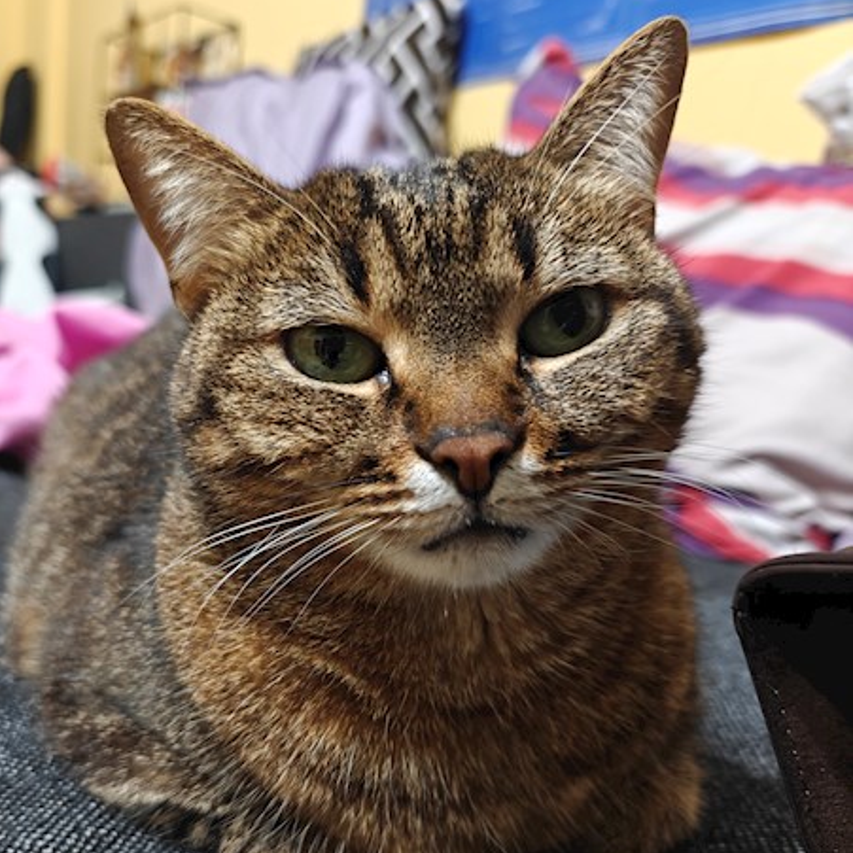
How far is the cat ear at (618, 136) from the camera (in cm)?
22.6
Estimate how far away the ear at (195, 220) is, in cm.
21.6
